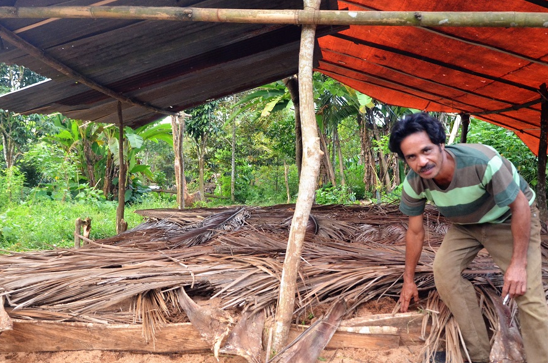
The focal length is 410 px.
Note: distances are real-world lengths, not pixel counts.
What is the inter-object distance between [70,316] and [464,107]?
4.79 m

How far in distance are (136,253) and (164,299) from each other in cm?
75

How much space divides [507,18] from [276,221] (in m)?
2.73

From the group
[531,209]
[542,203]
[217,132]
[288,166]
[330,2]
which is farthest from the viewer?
[288,166]

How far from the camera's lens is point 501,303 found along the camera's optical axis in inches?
91.1

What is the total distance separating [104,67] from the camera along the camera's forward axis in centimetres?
320

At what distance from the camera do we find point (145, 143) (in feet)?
35.8

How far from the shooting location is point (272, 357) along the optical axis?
209 cm

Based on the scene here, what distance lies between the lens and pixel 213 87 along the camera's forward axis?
451 centimetres

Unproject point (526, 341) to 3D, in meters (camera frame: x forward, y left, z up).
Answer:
(1.90, -1.16, -0.74)

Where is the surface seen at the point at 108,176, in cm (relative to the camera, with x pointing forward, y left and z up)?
(1063, 436, 13)

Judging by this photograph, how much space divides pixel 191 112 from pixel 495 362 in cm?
1019

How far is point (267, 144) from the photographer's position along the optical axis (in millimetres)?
12386

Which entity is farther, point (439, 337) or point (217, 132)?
point (217, 132)

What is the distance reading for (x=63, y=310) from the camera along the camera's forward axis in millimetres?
2340

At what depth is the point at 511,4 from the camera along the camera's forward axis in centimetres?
267

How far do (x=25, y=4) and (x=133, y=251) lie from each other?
5.84 ft

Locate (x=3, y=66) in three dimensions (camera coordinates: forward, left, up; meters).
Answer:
(10.31, 6.92, 2.94)

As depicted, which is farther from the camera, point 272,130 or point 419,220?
point 272,130

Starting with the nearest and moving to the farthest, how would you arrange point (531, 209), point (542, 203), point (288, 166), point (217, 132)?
point (531, 209), point (542, 203), point (217, 132), point (288, 166)

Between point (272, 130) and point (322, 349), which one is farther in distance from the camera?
point (272, 130)

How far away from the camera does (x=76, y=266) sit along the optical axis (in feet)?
8.95

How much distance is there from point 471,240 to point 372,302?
2.22 feet
